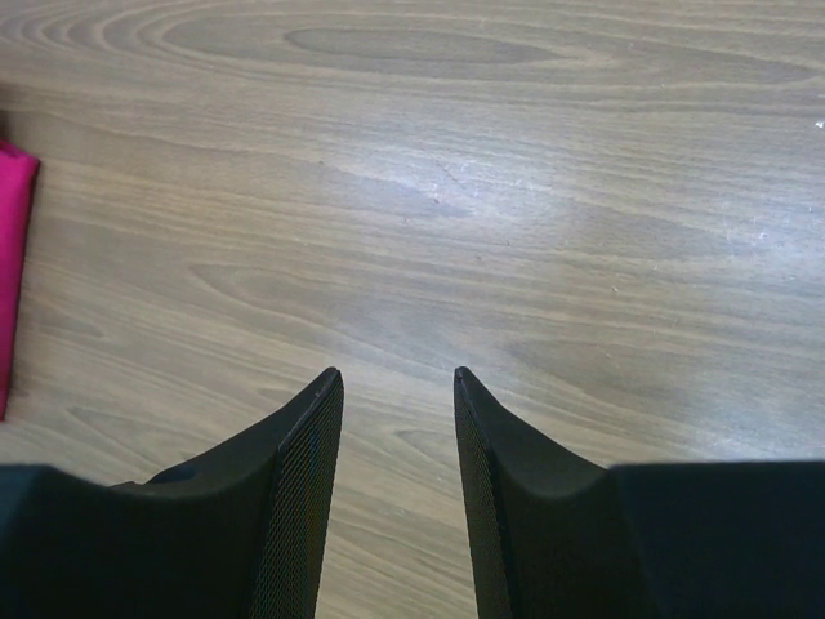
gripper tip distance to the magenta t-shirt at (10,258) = 402 millimetres
